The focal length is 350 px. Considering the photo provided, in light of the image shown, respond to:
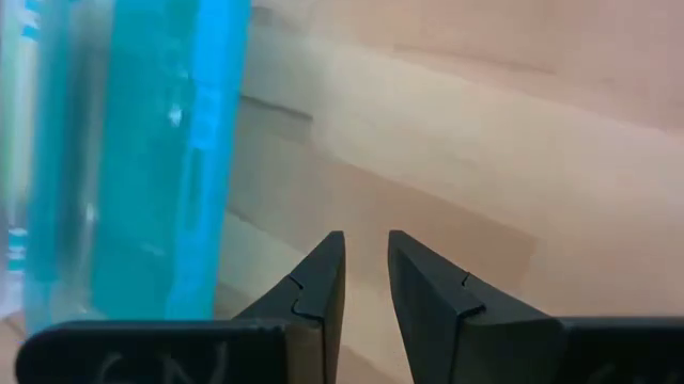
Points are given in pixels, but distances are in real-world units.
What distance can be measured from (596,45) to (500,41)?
0.091ft

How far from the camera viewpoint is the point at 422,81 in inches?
4.98

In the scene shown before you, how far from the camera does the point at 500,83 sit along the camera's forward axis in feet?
0.384

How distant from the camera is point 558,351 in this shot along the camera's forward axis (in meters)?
0.038

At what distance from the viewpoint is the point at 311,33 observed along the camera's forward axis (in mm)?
143

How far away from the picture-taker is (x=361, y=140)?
13.6cm

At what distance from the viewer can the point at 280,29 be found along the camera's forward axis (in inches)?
5.86

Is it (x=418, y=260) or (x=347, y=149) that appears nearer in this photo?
(x=418, y=260)

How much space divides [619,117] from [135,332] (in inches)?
5.17

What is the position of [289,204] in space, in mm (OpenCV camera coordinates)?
(-23, 5, 151)

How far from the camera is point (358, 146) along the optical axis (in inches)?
5.40

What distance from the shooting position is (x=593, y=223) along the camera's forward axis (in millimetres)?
108

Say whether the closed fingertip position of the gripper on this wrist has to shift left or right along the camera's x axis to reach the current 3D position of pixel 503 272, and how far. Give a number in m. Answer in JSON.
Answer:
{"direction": "right", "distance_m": 0.045}

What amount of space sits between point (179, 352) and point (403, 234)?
0.253 feet

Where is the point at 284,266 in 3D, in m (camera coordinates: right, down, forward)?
(-0.025, 0.032, 0.154)

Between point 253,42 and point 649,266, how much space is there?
0.167 metres

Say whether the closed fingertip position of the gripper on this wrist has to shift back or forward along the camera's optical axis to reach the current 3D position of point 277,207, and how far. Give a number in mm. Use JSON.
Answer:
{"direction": "forward", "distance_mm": 44}

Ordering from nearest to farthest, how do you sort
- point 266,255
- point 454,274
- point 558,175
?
point 454,274
point 558,175
point 266,255

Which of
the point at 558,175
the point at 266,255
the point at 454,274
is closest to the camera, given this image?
the point at 454,274

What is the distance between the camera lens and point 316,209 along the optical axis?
146 millimetres

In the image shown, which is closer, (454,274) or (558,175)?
(454,274)

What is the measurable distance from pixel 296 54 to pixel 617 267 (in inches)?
5.45

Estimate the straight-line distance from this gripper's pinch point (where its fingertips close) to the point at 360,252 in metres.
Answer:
0.030

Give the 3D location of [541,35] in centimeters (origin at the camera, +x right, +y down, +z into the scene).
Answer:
(6.5, -5.1, 11.2)

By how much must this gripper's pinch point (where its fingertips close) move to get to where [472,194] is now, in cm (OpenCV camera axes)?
(3.6, -1.8, 1.3)

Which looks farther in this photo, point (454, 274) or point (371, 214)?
point (371, 214)

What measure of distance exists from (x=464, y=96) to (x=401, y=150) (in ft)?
0.095
